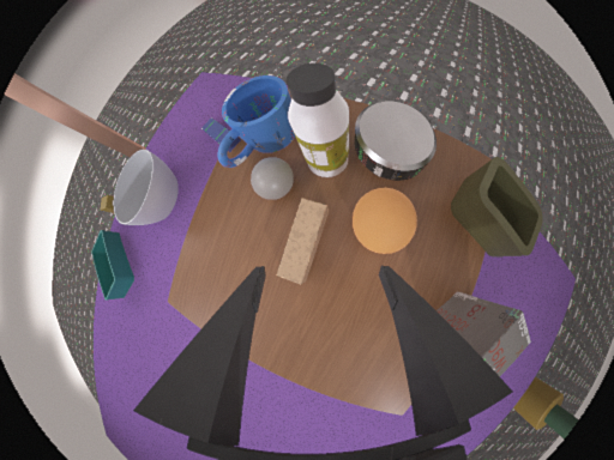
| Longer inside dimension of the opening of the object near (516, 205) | 7.3 cm |
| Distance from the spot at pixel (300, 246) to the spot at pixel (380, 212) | 7.6 cm |
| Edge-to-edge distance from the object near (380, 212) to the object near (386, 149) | 2.0 cm |
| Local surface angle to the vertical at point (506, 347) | 90 deg |
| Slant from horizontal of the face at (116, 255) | 90 deg |
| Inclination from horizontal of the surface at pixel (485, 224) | 90 deg |
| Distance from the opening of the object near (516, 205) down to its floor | 4.8 cm |
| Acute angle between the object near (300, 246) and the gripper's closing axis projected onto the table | 72 deg |
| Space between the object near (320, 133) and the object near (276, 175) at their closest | 1.7 cm |
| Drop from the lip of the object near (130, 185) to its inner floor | 5.8 cm |
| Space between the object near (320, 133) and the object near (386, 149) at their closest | 0.9 cm |
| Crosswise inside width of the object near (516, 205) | 4.4 cm |
